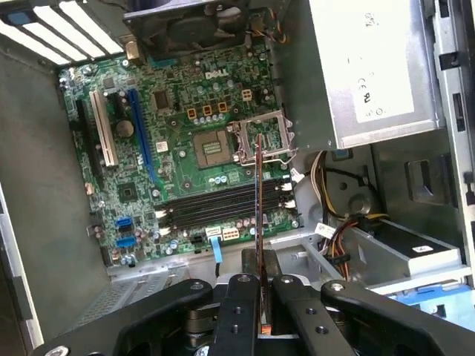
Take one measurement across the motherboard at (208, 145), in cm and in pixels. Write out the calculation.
Real size ≈ 25.0 cm
Opposite edges: (81, 170), (289, 130)
Size in pixels = √((289 - 81)² + (170 - 130)²) = 212 px
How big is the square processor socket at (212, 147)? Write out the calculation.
Real size ≈ 4.0 cm
Opposite edges: (195, 151), (228, 145)
Size in pixels = √((228 - 195)² + (151 - 145)²) = 34 px
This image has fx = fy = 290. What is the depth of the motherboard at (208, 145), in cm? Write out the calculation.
Depth = focal length · real size / size in pixels = 290 · 25.0 / 212 = 34.2 cm
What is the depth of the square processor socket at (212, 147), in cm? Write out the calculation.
Depth = focal length · real size / size in pixels = 290 · 4.0 / 34 = 34.1 cm
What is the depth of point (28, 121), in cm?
27.8
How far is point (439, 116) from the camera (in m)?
0.212
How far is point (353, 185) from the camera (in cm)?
37.0
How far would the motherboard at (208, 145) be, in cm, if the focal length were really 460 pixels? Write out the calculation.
Depth = focal length · real size / size in pixels = 460 · 25.0 / 212 = 54.2 cm
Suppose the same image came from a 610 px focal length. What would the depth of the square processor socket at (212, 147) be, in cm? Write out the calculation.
Depth = focal length · real size / size in pixels = 610 · 4.0 / 34 = 71.8 cm
